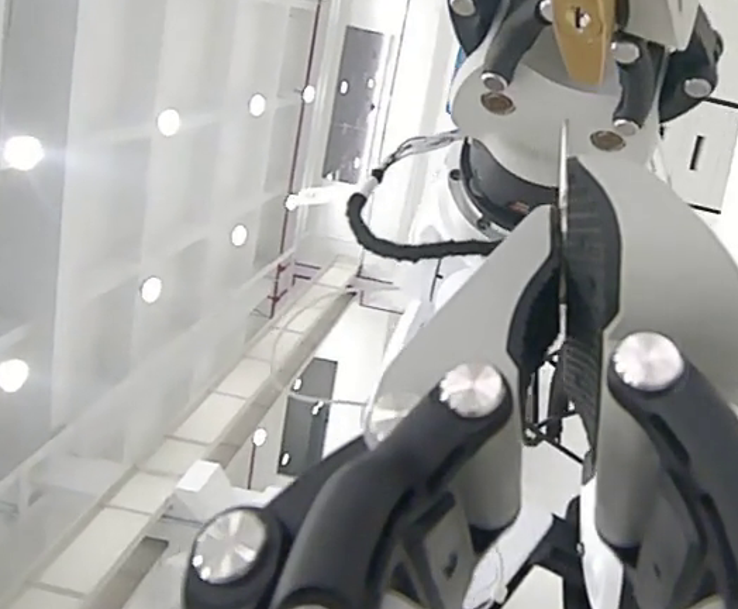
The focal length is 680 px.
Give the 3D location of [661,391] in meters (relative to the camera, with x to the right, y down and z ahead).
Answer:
(0.037, 0.011, 0.081)

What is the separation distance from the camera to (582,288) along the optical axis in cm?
11.1

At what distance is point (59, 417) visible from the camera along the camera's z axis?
187.72 inches

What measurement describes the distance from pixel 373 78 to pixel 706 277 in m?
6.185

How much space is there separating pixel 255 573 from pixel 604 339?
5.4 cm

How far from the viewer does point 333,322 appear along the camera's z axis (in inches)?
249.07

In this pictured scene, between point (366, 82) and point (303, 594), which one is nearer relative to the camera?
point (303, 594)

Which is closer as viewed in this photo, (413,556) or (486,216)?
(413,556)

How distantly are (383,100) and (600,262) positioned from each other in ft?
20.116

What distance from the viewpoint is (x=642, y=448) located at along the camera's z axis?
0.083 m

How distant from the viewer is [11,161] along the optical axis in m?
3.835

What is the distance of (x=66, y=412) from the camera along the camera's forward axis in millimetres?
4842

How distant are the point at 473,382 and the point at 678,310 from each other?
33 millimetres

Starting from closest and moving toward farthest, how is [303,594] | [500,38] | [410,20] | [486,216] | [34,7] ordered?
1. [303,594]
2. [500,38]
3. [486,216]
4. [34,7]
5. [410,20]

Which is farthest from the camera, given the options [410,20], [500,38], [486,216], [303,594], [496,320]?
[410,20]

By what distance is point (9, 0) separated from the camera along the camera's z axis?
3505 millimetres

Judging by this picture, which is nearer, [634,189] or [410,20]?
[634,189]

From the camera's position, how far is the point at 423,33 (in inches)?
224.43

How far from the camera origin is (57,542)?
4.994 meters

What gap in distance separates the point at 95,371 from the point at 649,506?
17.268 ft

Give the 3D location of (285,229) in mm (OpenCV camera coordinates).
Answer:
(-729, -735, 6580)

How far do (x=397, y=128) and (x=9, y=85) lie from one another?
3113 mm

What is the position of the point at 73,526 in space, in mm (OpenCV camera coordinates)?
(-1886, 1426, 5094)
